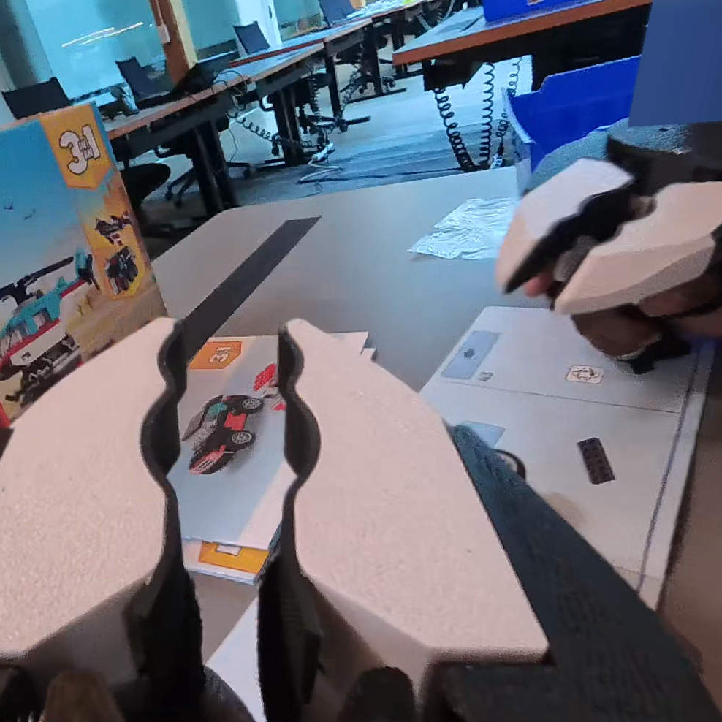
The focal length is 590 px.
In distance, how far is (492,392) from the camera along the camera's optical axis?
34.1 cm

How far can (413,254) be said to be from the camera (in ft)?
1.767

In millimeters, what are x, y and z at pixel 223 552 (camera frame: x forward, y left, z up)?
(258, 64, -88)

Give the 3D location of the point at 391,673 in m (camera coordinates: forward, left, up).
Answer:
(0.061, -0.002, -0.032)

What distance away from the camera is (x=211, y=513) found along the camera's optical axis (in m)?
0.280

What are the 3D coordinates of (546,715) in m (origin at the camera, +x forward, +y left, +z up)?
(0.062, -0.017, -0.035)

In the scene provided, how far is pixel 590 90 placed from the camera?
54.8 cm

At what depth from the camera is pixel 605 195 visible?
0.849 feet

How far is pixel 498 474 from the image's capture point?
0.299 feet

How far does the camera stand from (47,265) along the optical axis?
281 mm

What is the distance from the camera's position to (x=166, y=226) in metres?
3.117

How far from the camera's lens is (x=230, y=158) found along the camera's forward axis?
14.812 feet
